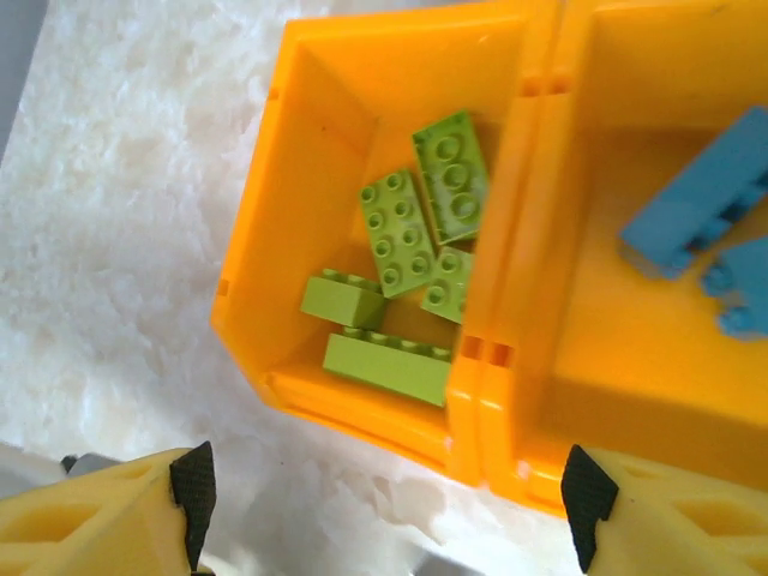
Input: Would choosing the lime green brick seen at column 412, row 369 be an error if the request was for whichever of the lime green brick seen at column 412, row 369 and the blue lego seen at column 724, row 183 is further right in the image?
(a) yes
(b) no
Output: (a) yes
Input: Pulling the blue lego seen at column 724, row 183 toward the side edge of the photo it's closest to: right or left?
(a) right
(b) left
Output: (a) right
